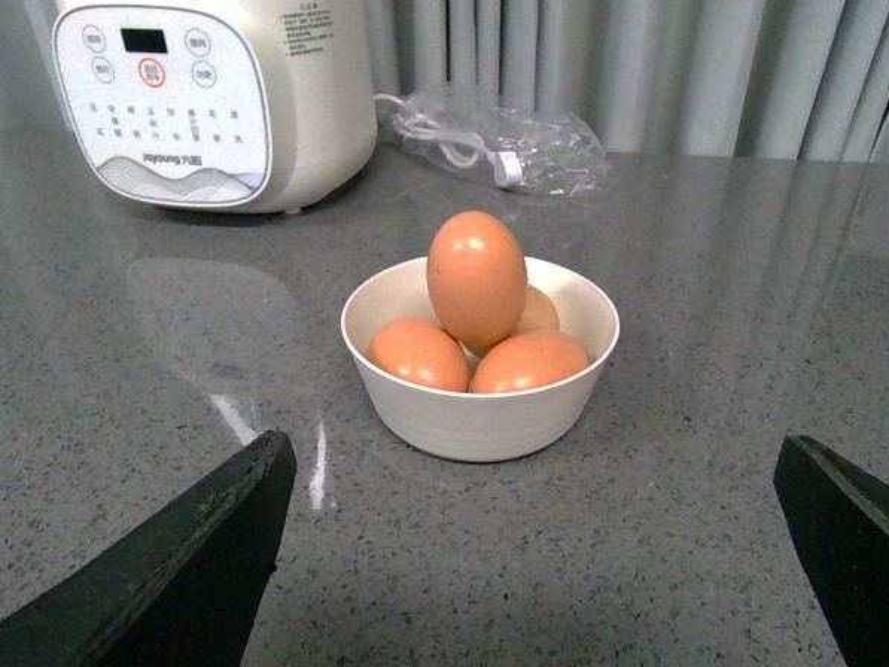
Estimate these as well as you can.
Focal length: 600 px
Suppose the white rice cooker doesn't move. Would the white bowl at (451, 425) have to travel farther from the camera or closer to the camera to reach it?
Farther
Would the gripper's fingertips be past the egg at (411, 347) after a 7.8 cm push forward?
No
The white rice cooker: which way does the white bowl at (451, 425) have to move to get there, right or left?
Left
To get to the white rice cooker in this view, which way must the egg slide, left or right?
Left
